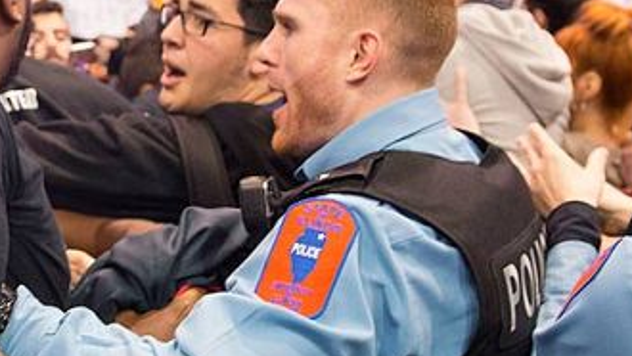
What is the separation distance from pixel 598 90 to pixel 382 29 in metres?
2.00

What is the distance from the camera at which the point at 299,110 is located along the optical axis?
2.33 m

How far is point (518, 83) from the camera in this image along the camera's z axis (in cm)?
416

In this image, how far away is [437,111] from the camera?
228cm

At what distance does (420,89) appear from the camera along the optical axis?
2.36 meters

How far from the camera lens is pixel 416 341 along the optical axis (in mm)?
1984

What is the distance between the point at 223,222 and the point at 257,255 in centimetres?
31

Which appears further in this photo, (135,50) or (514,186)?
(135,50)

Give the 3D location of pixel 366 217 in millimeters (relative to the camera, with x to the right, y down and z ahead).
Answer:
(71, 55, 1979)

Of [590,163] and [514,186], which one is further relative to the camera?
[590,163]

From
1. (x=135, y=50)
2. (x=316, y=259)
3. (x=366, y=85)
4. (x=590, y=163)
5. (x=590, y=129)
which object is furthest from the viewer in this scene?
(x=135, y=50)

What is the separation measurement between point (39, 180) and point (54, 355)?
0.34 metres

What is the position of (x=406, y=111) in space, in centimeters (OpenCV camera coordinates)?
(14, -11, 225)

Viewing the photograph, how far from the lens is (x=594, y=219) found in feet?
8.27

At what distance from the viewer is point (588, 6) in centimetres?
434

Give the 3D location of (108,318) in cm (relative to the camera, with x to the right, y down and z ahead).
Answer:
(-33, 22, 223)

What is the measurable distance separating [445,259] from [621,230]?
2.59 feet

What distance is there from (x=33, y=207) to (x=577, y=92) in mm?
2462

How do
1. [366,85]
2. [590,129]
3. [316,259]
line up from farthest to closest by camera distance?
[590,129]
[366,85]
[316,259]

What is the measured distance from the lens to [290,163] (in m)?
2.97

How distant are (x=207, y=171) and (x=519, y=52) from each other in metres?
1.46

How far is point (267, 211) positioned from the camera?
7.07 ft

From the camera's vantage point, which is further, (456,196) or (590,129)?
(590,129)
